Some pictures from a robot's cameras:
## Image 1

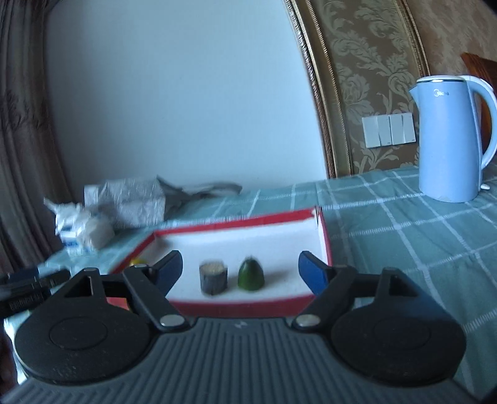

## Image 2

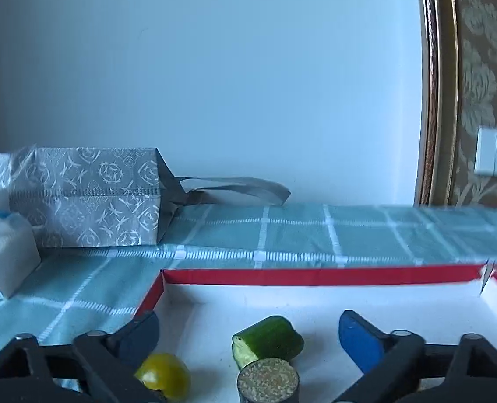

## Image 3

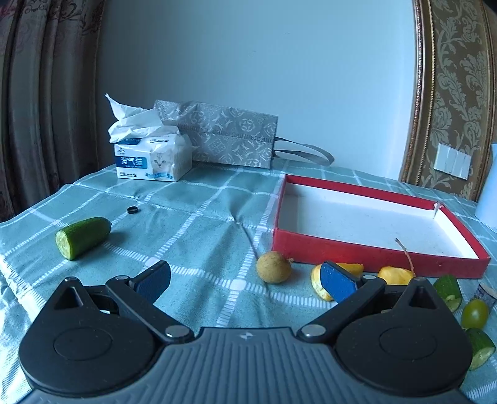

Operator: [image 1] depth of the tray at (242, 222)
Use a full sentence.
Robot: The depth of the tray at (242, 222) is 39.4 cm.
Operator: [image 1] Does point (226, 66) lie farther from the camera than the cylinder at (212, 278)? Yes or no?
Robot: yes
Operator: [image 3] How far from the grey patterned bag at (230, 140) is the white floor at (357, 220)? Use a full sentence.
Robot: The vector from the white floor at (357, 220) to the grey patterned bag at (230, 140) has a length of 31.0 cm.
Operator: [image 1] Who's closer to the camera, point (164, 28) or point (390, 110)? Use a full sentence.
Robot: Of point (164, 28) and point (390, 110), nearest the camera position is point (390, 110).
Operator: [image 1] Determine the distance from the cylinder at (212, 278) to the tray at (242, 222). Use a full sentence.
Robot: Measured point to point, the cylinder at (212, 278) and the tray at (242, 222) are 14.6 cm apart.
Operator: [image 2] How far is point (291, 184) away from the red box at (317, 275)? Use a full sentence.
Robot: The Euclidean distance from point (291, 184) to the red box at (317, 275) measures 40.8 cm.
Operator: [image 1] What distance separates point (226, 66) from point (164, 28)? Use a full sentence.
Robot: From point (226, 66) to point (164, 28) it is 31.6 cm.
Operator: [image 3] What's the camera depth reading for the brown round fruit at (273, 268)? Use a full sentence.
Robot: The range from the camera to the brown round fruit at (273, 268) is 19.2 cm.
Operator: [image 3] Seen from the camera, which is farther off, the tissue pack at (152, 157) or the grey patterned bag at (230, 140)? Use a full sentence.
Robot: When the tissue pack at (152, 157) and the grey patterned bag at (230, 140) are compared by camera distance, the farther is the grey patterned bag.
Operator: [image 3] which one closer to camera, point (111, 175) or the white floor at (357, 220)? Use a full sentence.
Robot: Between the white floor at (357, 220) and point (111, 175), the nearer to the camera turns out to be the white floor at (357, 220).
